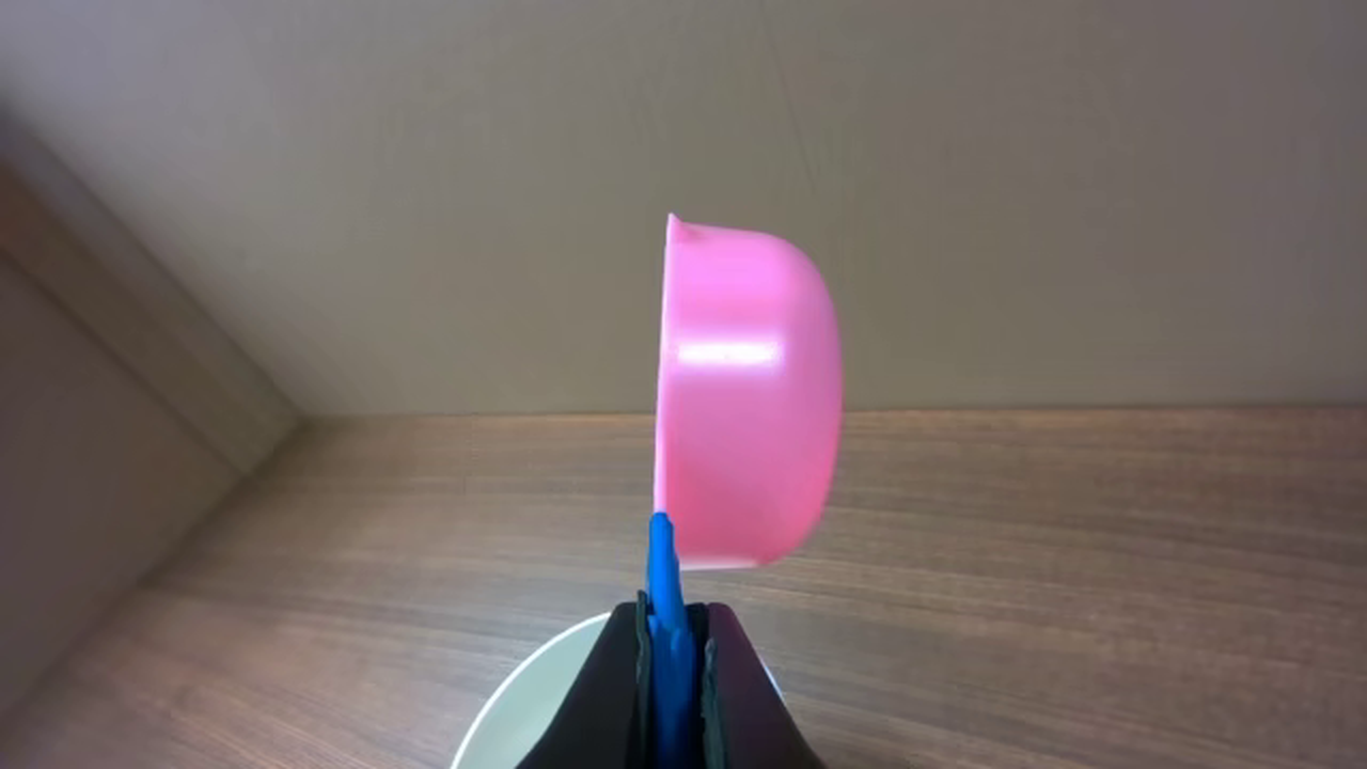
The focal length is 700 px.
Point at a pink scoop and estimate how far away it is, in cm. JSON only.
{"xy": [748, 413], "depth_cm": 11.6}
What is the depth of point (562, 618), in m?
0.50
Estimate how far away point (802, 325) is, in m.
0.12
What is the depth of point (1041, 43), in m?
0.33
